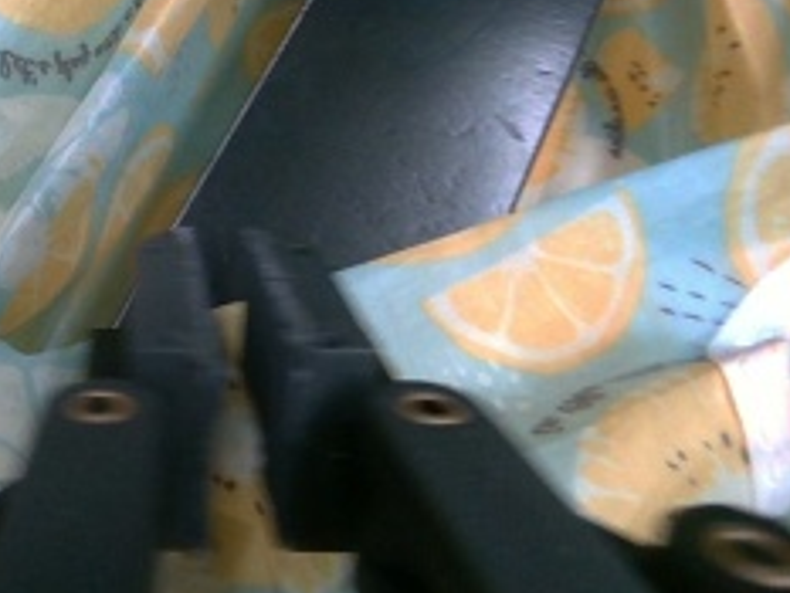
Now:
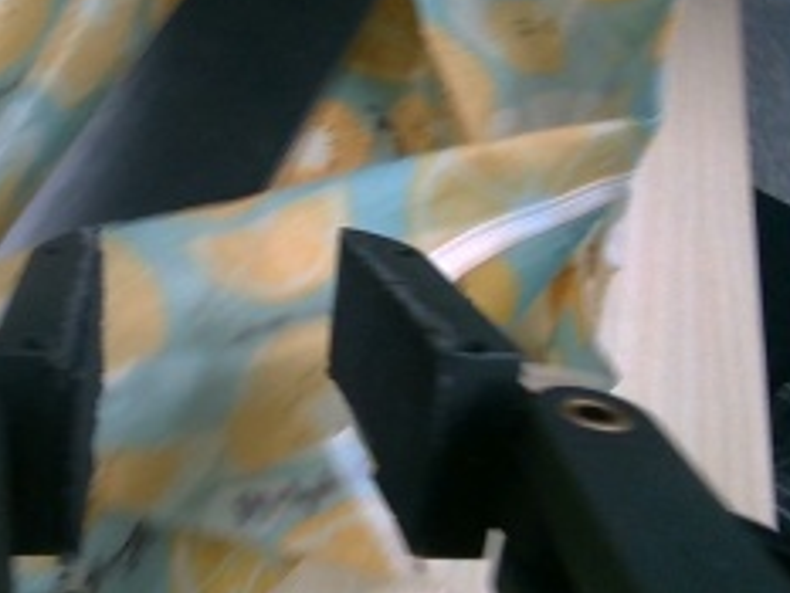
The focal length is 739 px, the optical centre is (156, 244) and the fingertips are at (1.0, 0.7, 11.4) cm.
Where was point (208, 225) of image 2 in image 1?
[448, 268]
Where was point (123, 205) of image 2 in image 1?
[291, 221]
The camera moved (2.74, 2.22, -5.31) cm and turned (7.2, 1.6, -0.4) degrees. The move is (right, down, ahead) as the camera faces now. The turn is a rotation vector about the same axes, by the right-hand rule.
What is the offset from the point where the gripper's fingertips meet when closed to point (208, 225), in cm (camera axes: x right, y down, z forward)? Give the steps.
In image 1: (448, 268)
Lens distortion: small
With the camera's turn undone = (448, 268) rotated by (-7.2, -1.6, 0.4) degrees = (427, 363)
Disparity in x = 427 - 208 = 219 px
Pixels from centre = 427 - 156 = 271 px
Depth = (focal length · move right - pixels from centre · move ahead) / disparity = (739 · 2.74 - 271 · (-5.31)) / 219 = (2024.86 - (-1439.01)) / 219 = 3463.87 / 219 = 15.8 cm
Right of the camera = (x - centre x) · depth / focal length = (208 - 156) · 15.8 / 739 = 1.1 cm
Down from the camera = (y - centre y) · depth / focal length = (225 - 244) · 15.8 / 739 = -0.4 cm
Offset = (right, down, depth) - fingertips = (1.1, -0.4, 15.8) - (1.0, 0.7, 11.4) = (0.1, -1.1, 4.4) cm
Between the fingers? no
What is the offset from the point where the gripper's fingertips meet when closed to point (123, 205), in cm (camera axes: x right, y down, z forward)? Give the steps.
In image 1: (291, 221)
Lens distortion: small
With the camera's turn undone = (291, 221) rotated by (-7.2, -1.6, 0.4) degrees = (270, 315)
Disparity in x = 270 - 123 = 147 px
Pixels from centre = 270 - 156 = 114 px
Depth = (focal length · move right - pixels from centre · move ahead) / disparity = (739 · 2.74 - 114 · (-5.31)) / 147 = (2024.86 - (-605.34)) / 147 = 2630.2 / 147 = 17.9 cm
Right of the camera = (x - centre x) · depth / focal length = (123 - 156) · 17.9 / 739 = -0.8 cm
Down from the camera = (y - centre y) · depth / focal length = (205 - 244) · 17.9 / 739 = -0.9 cm
Offset = (right, down, depth) - fingertips = (-0.8, -0.9, 17.9) - (1.0, 0.7, 11.4) = (-1.8, -1.6, 6.5) cm
Between the fingers? no
